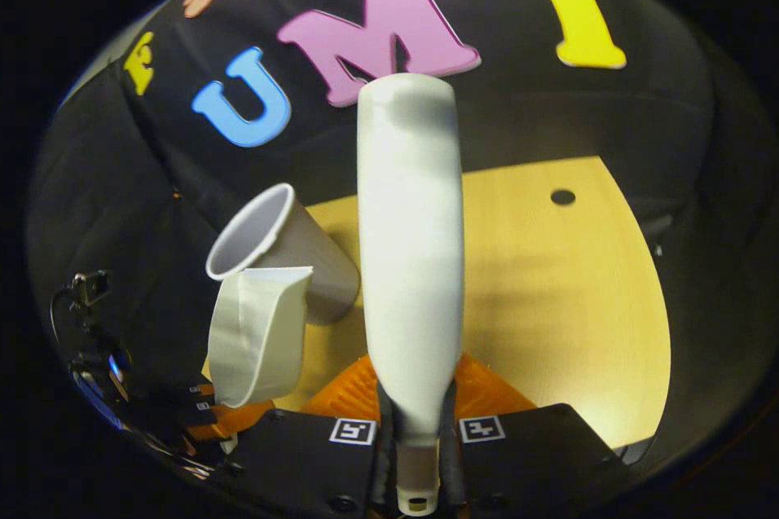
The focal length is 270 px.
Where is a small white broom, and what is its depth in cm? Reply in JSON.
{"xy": [411, 253], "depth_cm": 8.3}
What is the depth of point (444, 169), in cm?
8.1
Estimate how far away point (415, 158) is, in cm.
7.8
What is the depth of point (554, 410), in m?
0.064
